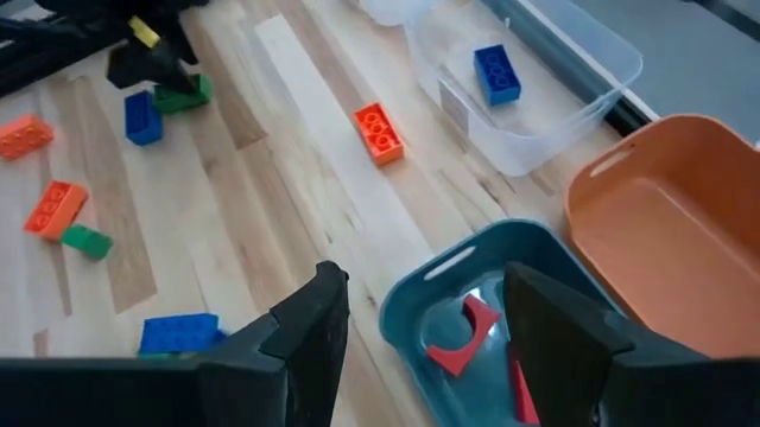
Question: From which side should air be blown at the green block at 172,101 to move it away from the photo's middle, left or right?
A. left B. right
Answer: B

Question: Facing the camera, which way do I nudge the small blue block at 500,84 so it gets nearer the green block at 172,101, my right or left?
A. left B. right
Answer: B

